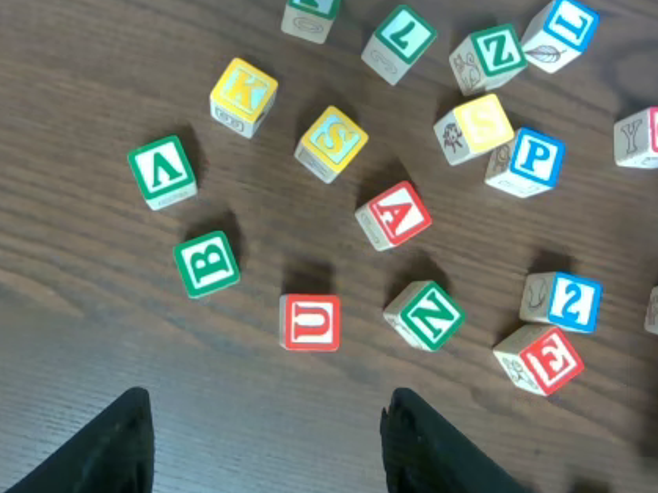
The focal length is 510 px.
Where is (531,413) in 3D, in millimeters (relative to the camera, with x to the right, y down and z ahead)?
(124, 104, 336)

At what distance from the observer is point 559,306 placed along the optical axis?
1.031 ft

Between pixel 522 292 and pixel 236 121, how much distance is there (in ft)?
0.690

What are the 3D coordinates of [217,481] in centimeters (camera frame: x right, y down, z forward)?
(-6.5, 13.6, 29.2)

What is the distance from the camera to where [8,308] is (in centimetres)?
27.7

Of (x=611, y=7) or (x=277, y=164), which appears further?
(x=611, y=7)

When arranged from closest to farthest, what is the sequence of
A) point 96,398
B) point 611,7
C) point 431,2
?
point 96,398 < point 431,2 < point 611,7

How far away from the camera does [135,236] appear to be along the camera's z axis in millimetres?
296

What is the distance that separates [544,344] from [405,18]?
0.687ft

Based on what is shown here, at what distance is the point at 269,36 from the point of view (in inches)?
12.89

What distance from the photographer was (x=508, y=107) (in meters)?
0.357

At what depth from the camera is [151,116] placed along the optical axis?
30.6 centimetres

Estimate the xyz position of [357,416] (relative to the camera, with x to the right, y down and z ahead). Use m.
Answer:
(0.016, 0.102, 0.313)

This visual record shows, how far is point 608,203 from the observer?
36.4 cm

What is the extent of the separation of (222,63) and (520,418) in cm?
29.2

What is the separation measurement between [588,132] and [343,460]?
27.0cm

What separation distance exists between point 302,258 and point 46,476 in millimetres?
258

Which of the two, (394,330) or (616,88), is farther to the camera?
(616,88)

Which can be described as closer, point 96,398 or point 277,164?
point 96,398

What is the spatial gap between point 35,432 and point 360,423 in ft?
0.622

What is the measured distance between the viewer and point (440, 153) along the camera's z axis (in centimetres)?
34.3

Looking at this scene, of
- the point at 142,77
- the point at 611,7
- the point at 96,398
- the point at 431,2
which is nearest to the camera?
the point at 96,398

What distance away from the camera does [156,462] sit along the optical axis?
0.286 m
